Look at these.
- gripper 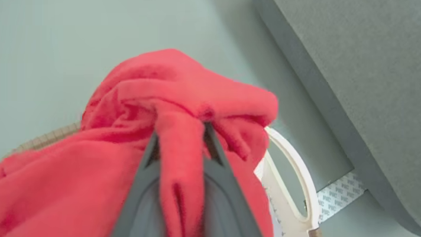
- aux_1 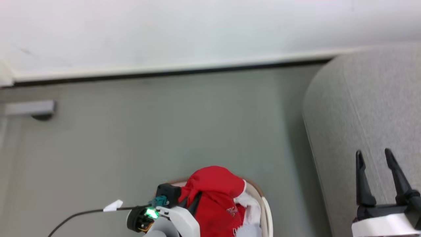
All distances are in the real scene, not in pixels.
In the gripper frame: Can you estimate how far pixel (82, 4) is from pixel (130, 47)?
12.0 centimetres
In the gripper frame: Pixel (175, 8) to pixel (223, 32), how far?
10.6 centimetres
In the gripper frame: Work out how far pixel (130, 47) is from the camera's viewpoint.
48.4 centimetres
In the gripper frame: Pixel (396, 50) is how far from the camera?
35.1 centimetres
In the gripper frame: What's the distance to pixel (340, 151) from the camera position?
54.4 centimetres
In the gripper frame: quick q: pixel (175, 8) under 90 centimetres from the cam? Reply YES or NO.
YES
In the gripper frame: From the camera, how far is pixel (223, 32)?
56.2 centimetres
